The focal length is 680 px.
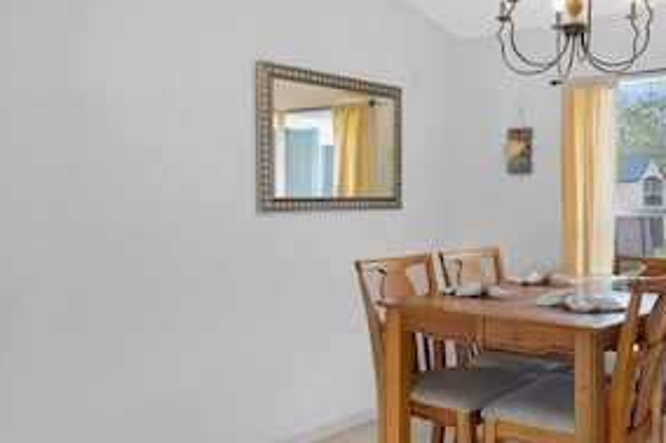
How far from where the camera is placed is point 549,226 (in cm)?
396

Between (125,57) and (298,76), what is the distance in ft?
2.83

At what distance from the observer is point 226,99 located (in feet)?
10.9

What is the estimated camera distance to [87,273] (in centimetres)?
294

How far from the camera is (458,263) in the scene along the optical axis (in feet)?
10.4

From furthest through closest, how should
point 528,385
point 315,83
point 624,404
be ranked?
1. point 315,83
2. point 528,385
3. point 624,404

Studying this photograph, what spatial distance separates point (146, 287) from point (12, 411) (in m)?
0.63

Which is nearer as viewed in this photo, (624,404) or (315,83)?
(624,404)

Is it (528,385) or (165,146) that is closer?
(528,385)

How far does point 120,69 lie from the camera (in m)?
3.00

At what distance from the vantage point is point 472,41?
171 inches

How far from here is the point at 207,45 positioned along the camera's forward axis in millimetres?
3250

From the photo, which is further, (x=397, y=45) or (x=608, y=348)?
(x=397, y=45)

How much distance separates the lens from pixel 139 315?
3.09 metres

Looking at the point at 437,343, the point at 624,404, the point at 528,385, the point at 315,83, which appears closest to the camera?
the point at 624,404

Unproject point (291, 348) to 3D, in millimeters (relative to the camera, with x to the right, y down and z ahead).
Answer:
(-176, 642, 3632)

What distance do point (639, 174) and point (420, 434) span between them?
6.28ft

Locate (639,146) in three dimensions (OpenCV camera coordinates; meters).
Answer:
(1.78, -0.44, 3.68)

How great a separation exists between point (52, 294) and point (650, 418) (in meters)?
2.23

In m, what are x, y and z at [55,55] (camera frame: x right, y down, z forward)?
(-1.01, -0.63, 2.83)

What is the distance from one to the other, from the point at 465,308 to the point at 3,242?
166cm

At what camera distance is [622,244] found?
3776 mm

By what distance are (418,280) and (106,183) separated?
191 centimetres
